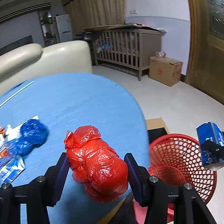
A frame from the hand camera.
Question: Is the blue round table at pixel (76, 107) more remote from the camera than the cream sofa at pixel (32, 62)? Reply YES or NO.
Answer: NO

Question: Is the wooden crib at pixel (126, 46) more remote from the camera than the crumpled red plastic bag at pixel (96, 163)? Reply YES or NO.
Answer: YES

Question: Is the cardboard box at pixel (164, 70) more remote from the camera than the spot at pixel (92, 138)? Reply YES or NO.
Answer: YES

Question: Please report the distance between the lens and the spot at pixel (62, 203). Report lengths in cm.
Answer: 15.8

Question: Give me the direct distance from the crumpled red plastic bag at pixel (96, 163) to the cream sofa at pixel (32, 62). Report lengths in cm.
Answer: 81.4

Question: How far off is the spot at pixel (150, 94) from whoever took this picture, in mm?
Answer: 1615

